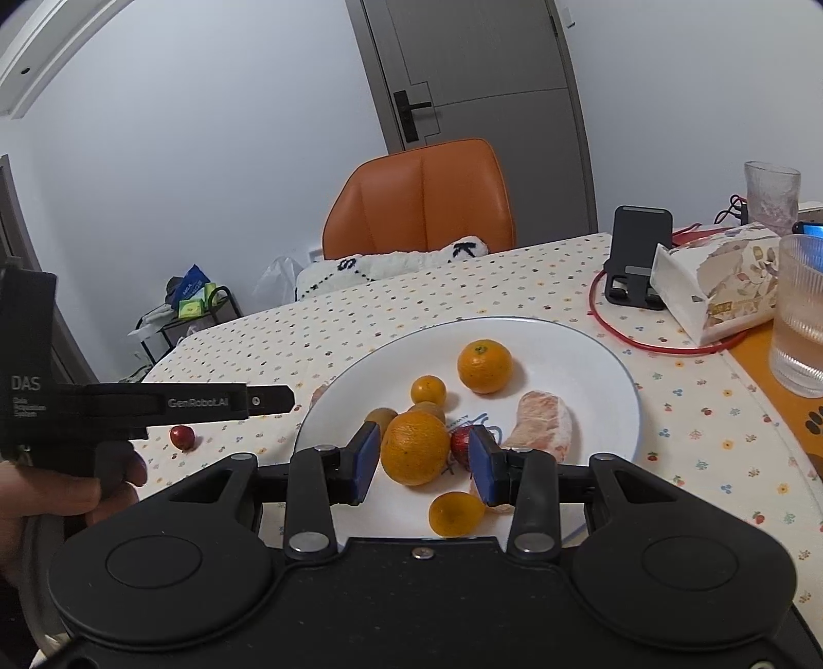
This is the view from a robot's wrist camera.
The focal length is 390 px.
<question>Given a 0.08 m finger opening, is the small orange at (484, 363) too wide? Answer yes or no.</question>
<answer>No.</answer>
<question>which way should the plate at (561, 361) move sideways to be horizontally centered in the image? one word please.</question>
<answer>Left.</answer>
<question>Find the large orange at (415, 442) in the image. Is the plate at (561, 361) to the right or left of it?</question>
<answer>Right.</answer>
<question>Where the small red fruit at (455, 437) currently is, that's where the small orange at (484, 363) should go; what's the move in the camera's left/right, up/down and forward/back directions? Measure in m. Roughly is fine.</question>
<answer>0.02 m left; 0.04 m down; 0.04 m back.</answer>
